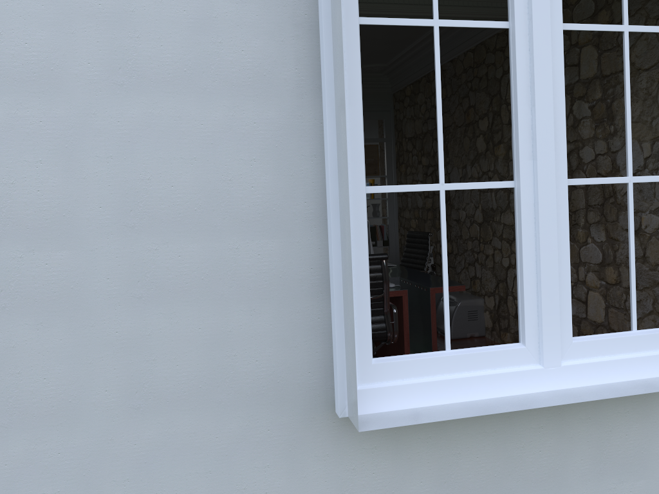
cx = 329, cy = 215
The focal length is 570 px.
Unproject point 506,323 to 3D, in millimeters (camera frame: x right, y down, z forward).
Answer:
(1575, 964, 5081)

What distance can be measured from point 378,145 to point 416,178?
162 centimetres

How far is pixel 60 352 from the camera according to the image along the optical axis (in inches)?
69.0

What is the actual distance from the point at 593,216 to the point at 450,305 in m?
1.98

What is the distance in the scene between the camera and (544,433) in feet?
6.96

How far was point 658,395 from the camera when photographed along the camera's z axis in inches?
87.8

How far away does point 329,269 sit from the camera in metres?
1.84

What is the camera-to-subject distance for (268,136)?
1.88 meters

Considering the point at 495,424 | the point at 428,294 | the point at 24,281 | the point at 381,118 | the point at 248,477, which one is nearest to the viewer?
the point at 24,281

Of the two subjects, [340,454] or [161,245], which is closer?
[161,245]

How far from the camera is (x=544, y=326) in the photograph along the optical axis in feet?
6.44

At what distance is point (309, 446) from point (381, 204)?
21.8ft

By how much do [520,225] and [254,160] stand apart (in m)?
0.93

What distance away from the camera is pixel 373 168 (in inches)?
308

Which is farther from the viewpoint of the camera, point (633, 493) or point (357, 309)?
point (633, 493)

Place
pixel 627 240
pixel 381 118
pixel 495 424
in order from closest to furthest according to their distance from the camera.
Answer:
pixel 495 424 < pixel 627 240 < pixel 381 118

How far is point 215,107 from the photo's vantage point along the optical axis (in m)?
1.84

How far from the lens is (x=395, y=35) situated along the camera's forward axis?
5.73m

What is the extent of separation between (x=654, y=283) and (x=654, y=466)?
1452mm

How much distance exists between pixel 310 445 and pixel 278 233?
73 cm

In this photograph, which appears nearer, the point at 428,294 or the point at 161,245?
the point at 161,245

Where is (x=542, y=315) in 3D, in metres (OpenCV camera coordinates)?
(0.73, 0.35, 1.96)

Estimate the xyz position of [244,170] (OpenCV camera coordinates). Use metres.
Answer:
(-0.28, -0.15, 1.87)
